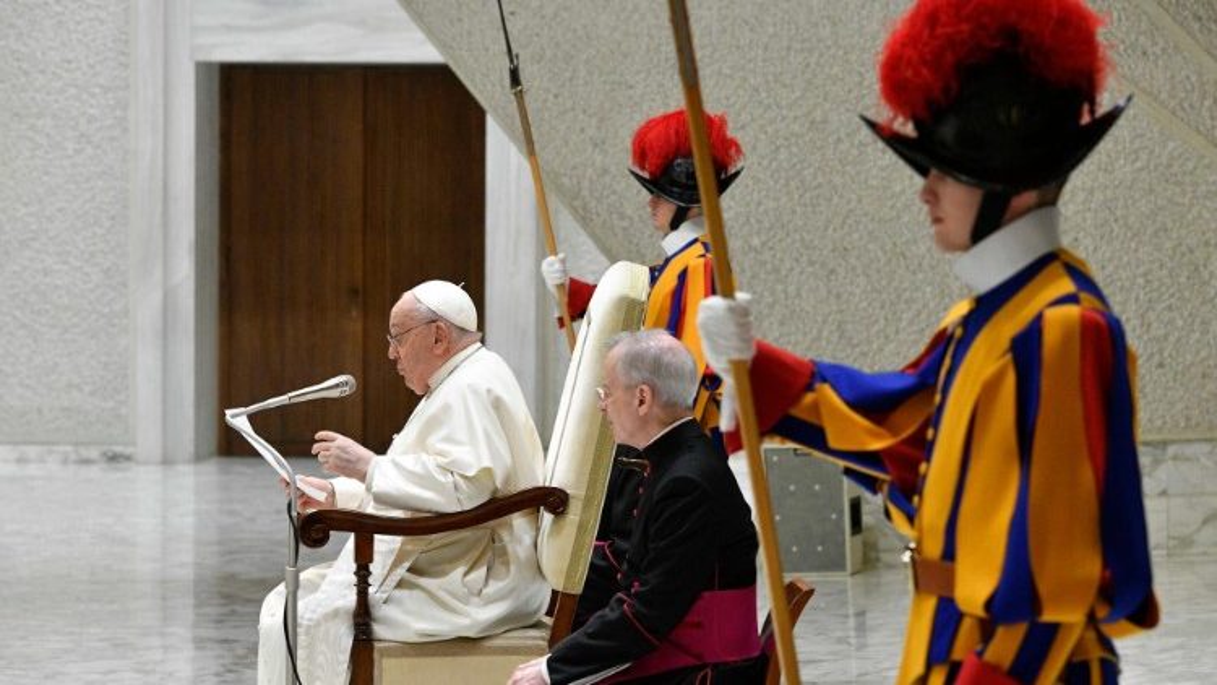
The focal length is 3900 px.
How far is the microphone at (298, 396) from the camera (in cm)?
732.0
